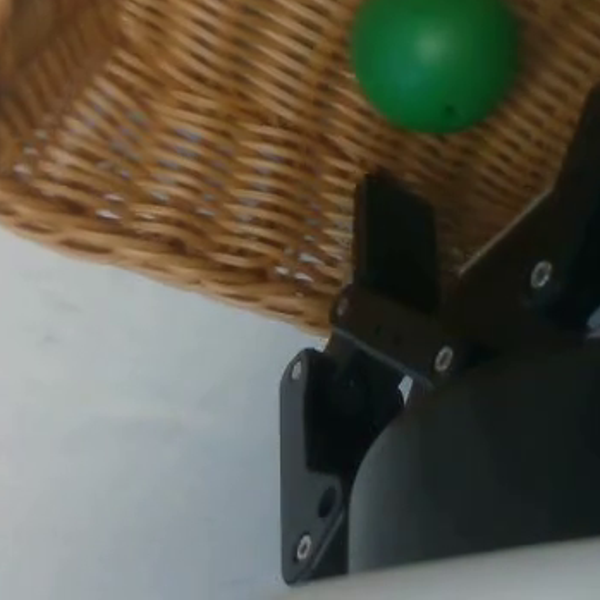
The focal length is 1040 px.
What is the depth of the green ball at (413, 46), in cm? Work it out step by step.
Actual size ≈ 4.3 cm
Endpoints: (351, 46), (516, 46)
Size in the image = 516 - 351 = 165 px
Distance = focal length × actual size / size in the image = 1040 × 4.3 / 165 = 27.1 cm
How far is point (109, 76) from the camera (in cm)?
29.0
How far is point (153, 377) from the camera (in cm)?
38.6
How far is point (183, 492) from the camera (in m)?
0.425
